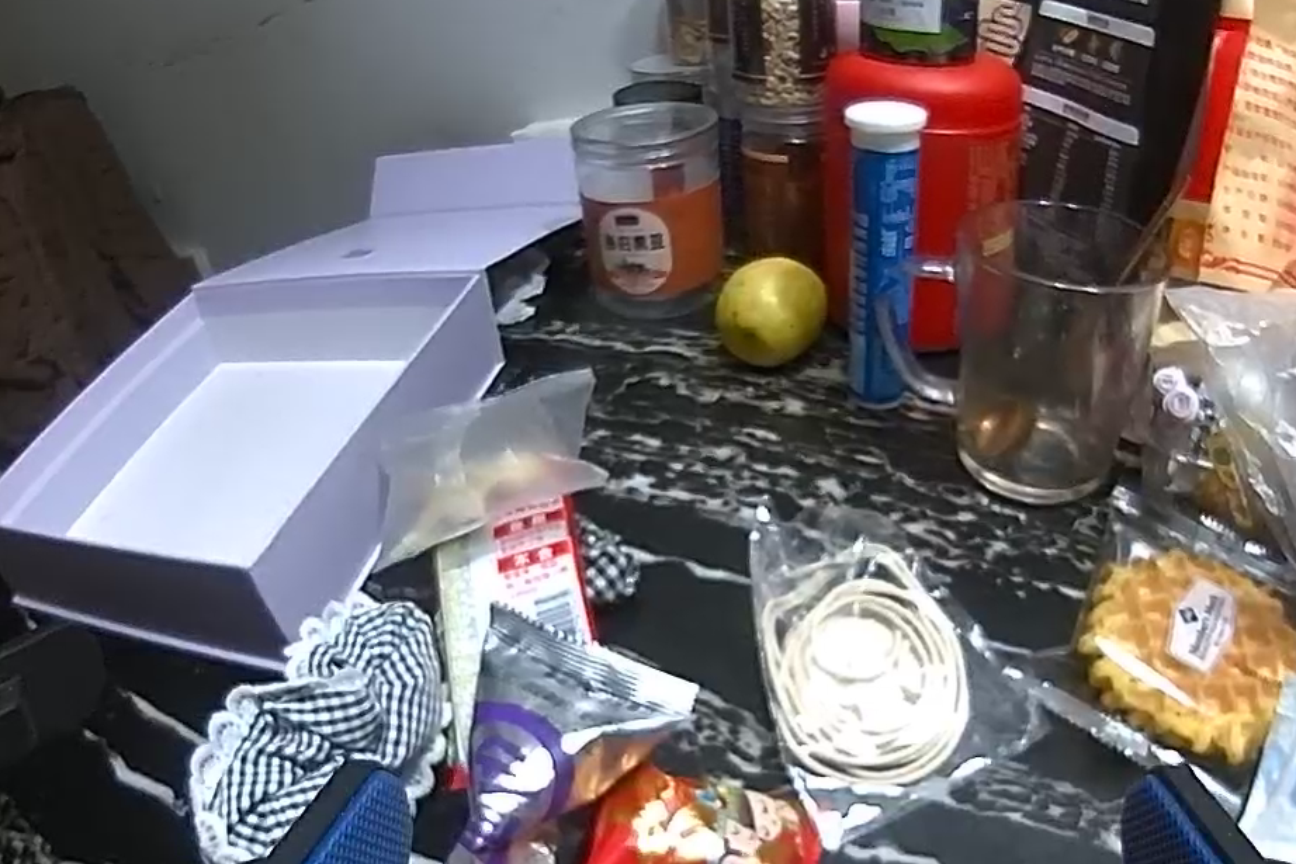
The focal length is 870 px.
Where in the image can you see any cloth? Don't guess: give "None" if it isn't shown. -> (x=322, y=720)
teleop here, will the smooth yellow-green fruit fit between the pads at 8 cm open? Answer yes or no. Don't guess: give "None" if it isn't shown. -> Yes
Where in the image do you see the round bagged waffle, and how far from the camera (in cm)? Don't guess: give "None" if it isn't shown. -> (x=1187, y=663), 26.1 cm
